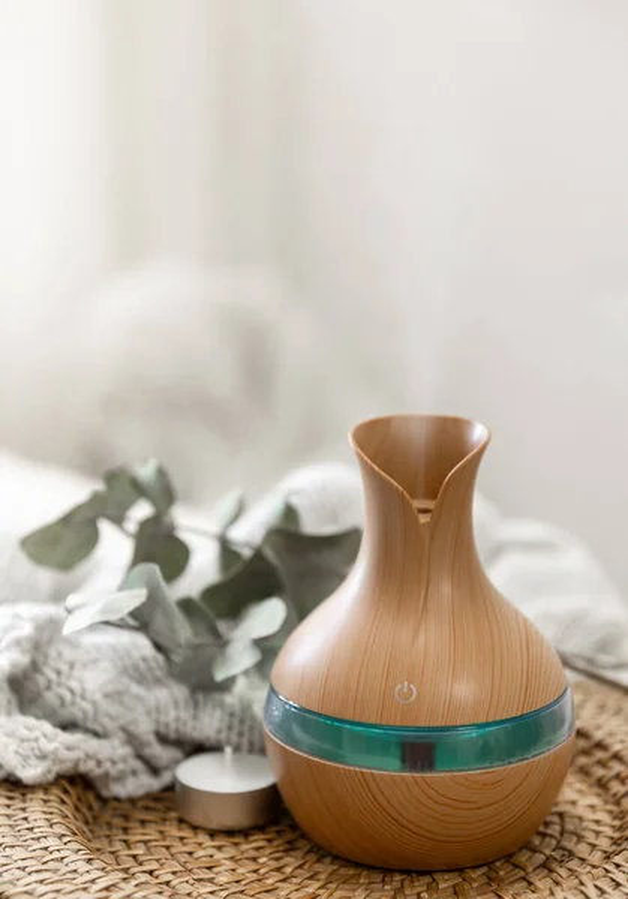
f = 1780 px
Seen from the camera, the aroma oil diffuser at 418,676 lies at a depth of 56.4cm.
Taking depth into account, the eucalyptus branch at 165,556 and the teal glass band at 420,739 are 17.0cm apart.
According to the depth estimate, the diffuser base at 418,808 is 56.2cm from the camera.
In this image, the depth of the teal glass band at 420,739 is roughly 56.1cm.
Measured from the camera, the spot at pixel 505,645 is 57.7cm away.
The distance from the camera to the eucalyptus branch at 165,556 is 69.4cm.
